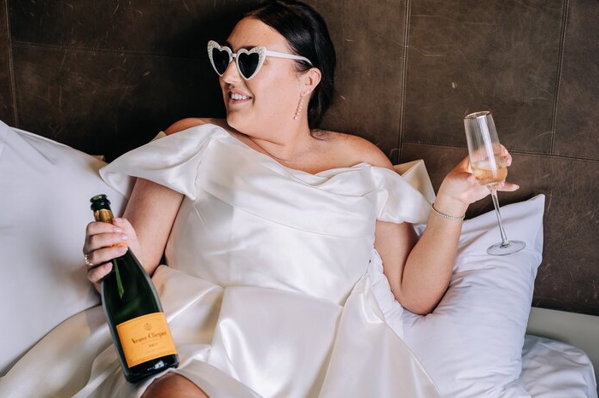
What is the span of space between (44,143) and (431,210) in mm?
1082

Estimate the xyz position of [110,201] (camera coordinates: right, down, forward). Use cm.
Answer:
(-52, 1, 169)

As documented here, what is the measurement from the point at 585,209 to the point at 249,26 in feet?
3.67

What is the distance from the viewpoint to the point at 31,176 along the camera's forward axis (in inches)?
62.6

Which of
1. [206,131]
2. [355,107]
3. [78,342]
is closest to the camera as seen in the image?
[78,342]

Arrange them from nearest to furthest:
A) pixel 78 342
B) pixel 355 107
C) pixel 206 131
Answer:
pixel 78 342 < pixel 206 131 < pixel 355 107

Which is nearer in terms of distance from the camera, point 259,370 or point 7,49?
point 259,370

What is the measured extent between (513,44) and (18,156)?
4.66ft

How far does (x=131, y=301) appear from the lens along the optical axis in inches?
53.1

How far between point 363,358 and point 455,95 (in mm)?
879

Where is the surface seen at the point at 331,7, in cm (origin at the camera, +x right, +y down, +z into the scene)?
(10, -60, 195)

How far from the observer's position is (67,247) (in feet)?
5.18

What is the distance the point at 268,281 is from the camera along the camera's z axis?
1.56 metres

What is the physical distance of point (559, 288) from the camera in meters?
1.90

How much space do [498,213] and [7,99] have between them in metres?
1.73

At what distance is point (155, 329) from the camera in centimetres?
119

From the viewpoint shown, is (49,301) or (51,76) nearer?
(49,301)

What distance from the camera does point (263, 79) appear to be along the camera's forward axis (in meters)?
1.67

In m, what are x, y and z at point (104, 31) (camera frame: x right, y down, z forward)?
(-0.67, -0.58, 2.11)

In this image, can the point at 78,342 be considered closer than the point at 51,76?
Yes

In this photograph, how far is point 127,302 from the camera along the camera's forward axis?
135 centimetres

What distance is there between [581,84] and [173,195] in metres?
1.20

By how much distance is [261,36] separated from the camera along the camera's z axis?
169 cm
